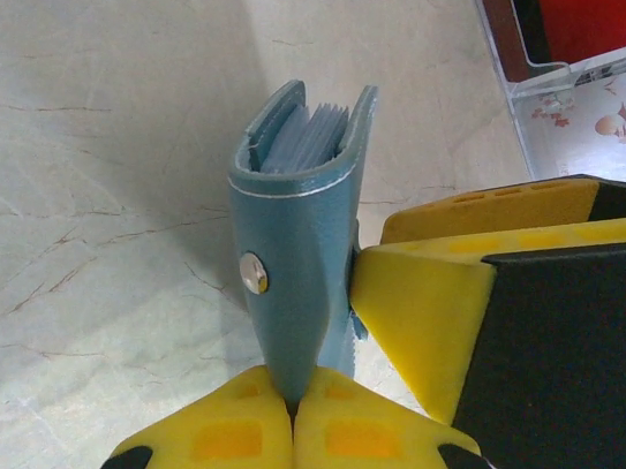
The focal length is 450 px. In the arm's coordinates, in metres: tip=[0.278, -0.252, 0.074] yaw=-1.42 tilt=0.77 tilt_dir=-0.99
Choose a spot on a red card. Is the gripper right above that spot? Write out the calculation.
Red card: at (583, 6)
Where the gripper would land: (169, 325)
Gap right in the image ~ 0.175 m
Gap up in the image ~ 0.111 m
Image right, in the arm's axes = (cos(yaw), sin(yaw)) = (cos(-1.42), sin(-1.42)) = (0.150, -0.989)
Image up, in the arm's axes = (-sin(yaw), cos(yaw)) = (0.989, 0.150)
Move = gap right * image right + gap up * image up = 0.175 * (0.150, -0.989) + 0.111 * (0.989, 0.150) = (0.136, -0.156) m
Target = tip + move = (0.278, -0.252) + (0.136, -0.156) = (0.414, -0.408) m
Distance to move = sqrt(0.136**2 + (-0.156)**2) = 0.207 m
Lined up (within 0.02 m)? 0.207 >= 0.02, so no
